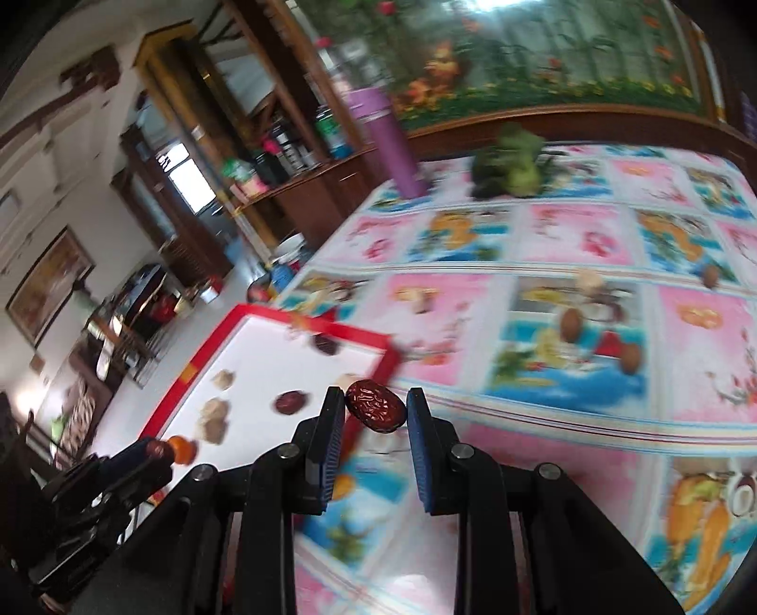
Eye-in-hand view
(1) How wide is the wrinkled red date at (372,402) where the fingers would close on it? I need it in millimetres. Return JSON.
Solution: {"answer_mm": 18}
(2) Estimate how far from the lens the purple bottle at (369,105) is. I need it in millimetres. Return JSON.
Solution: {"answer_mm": 377}
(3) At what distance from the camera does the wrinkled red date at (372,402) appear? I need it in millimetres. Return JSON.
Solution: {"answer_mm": 116}
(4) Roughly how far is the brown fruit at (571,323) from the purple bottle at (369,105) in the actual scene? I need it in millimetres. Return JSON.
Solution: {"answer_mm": 430}
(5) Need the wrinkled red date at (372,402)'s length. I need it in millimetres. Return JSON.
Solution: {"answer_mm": 28}
